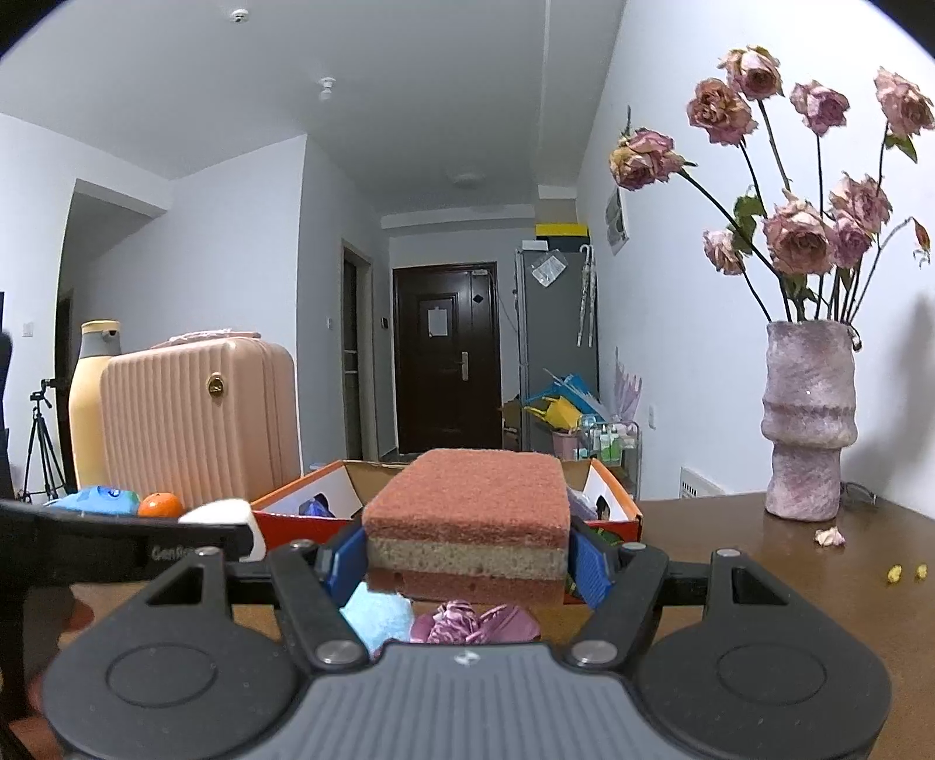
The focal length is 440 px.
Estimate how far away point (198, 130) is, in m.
2.050
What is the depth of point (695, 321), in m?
1.245
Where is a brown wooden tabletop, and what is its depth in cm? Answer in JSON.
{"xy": [731, 526], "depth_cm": 42.9}
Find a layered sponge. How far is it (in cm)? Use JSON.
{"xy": [468, 526], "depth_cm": 11.6}
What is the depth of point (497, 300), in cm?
470.3
